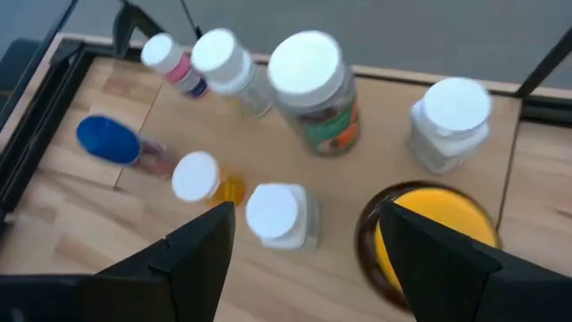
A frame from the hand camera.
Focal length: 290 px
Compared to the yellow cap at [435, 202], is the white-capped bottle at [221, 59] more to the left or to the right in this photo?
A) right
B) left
B
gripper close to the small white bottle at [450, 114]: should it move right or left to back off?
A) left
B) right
A
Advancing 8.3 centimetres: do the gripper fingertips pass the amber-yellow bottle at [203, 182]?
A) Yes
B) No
B
